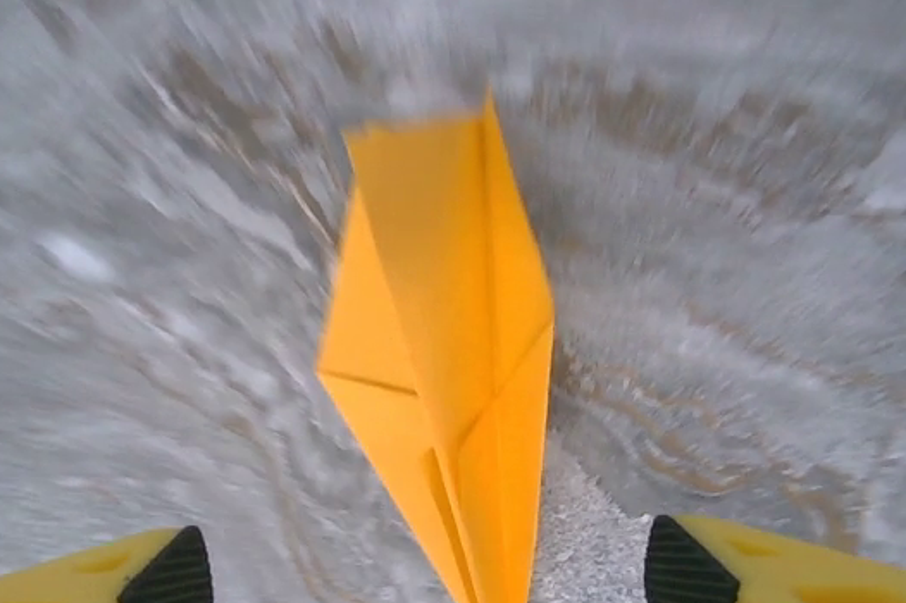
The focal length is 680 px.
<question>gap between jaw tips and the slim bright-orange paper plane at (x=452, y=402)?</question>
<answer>about 5.1 inches</answer>
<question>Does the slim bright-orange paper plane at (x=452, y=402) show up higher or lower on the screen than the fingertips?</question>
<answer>higher</answer>
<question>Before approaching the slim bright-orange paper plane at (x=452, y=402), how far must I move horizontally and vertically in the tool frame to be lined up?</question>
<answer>right: 0.4 inches, then down: 2.1 inches</answer>
